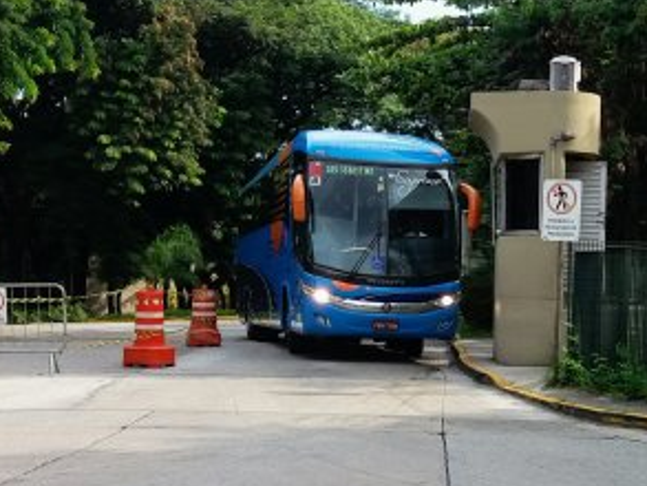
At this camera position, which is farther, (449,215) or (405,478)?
(449,215)

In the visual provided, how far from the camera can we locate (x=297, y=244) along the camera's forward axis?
23374 mm

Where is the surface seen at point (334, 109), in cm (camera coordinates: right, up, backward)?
(39, 462, -4672)

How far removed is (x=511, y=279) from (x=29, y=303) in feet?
32.8

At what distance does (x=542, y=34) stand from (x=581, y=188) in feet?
24.3

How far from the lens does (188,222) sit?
47294 millimetres

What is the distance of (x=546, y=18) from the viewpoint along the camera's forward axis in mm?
25400

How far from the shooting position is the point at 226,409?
15.3 meters

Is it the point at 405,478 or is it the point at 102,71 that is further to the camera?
the point at 102,71

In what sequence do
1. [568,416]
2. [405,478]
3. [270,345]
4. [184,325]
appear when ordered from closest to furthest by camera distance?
[405,478]
[568,416]
[270,345]
[184,325]

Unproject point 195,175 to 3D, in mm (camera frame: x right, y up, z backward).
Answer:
(-3953, 2105, -42620)

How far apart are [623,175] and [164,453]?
650 inches

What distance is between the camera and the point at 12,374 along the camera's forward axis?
21036 millimetres

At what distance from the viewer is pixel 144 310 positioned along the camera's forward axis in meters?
21.8

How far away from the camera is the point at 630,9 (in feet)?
71.4

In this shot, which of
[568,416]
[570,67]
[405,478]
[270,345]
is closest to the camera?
[405,478]

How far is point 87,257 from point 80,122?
27.9 ft

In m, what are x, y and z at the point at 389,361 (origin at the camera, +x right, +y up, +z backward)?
(1.20, -2.13, -24.42)

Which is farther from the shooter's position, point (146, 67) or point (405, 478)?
point (146, 67)

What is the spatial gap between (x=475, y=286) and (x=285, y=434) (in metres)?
22.7

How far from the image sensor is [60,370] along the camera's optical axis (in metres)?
21.7

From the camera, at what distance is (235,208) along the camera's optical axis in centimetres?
4562

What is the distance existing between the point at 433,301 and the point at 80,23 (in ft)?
45.6
